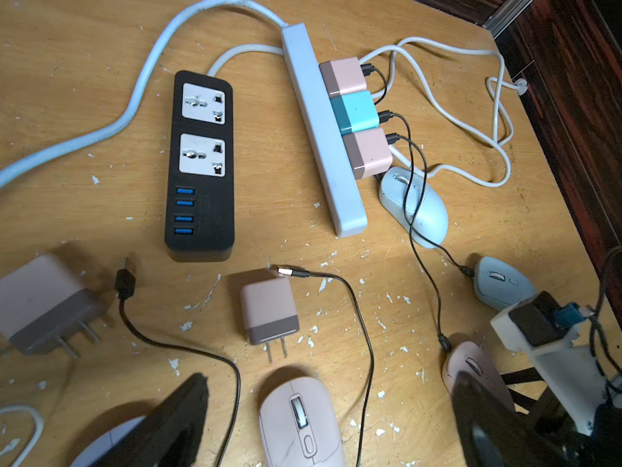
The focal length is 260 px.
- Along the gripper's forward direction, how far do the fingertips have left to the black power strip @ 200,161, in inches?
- Looks like 6.1 in.
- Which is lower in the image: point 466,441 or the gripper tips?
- Point 466,441 is lower in the image.
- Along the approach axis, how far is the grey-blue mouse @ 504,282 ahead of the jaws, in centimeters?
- Approx. 21.0 cm.
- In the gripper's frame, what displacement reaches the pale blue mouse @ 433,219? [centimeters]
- The gripper should go 12.8 cm right, 3.4 cm down and 22.1 cm forward.
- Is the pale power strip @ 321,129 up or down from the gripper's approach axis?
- Move up.
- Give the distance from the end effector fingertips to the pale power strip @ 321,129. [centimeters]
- 22.3 cm away.
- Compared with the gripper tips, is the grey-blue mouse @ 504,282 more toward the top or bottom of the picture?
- The grey-blue mouse @ 504,282 is closer to the top edge than the gripper tips.
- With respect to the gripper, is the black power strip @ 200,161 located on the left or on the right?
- Going by the photo, left.
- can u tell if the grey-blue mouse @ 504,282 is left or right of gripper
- Easy: right.
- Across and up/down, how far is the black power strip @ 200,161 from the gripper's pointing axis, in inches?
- Shift 4.0 in left and 1.7 in up.
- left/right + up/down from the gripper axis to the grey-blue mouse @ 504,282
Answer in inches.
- It's 9.0 in right and 4.4 in down.
